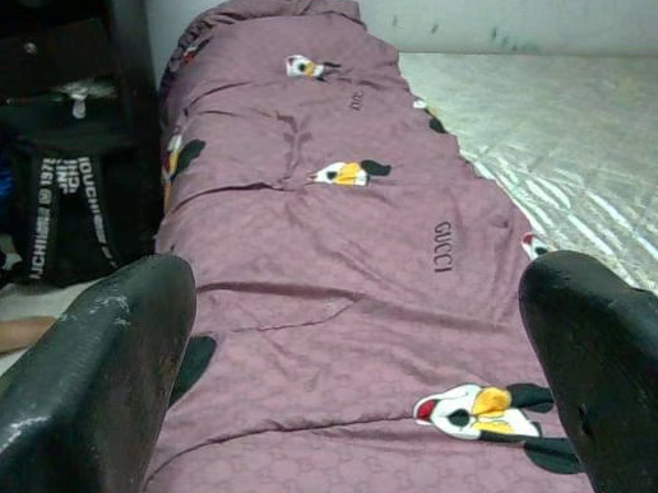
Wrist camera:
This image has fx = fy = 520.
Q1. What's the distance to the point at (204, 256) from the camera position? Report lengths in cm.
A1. 65.2 centimetres

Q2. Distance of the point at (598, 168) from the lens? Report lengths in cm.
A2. 95.3 centimetres

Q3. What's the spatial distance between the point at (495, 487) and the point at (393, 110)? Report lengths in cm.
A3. 78.6 centimetres

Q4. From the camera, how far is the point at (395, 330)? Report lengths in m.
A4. 0.555 metres

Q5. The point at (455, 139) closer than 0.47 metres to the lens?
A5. No

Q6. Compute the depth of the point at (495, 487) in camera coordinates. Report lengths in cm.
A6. 40.2 centimetres

